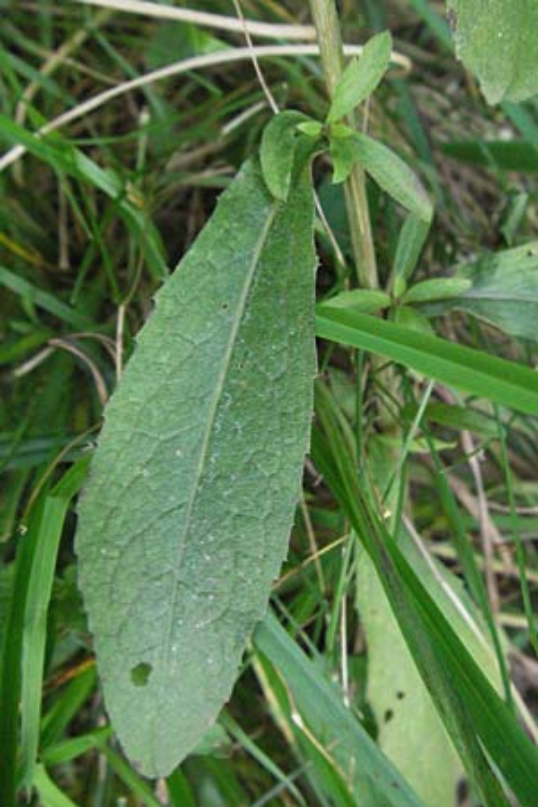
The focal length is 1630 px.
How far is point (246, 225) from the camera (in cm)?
29.1
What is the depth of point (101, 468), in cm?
28.3
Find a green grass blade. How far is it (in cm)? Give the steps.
Pixel: (40, 610)
Endpoints: (22, 779), (79, 459)
Span in pixels = sqrt((79 - 22)^2 + (779 - 459)^2) = 325 px
Physical span ≈ 5.8 cm
Depth = focal length * physical span / span in pixels = 1630 * 5.8 / 325 = 29.1 cm
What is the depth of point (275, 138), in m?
0.28
